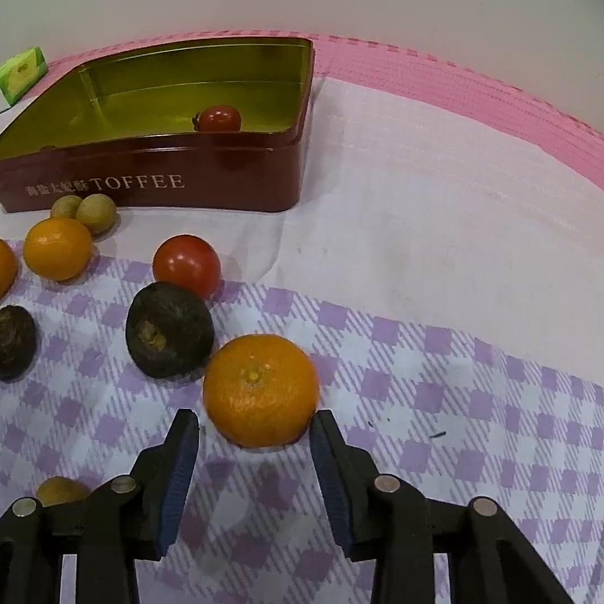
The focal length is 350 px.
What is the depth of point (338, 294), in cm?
15.7
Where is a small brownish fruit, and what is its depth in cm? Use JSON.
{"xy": [60, 490], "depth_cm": 11.2}
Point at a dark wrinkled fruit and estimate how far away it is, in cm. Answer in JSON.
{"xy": [169, 328], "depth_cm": 13.0}
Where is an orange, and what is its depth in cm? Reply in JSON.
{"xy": [260, 390], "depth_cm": 11.4}
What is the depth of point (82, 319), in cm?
16.2
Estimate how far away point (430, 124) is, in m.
0.22
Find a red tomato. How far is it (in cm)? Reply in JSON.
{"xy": [187, 265], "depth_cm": 14.2}
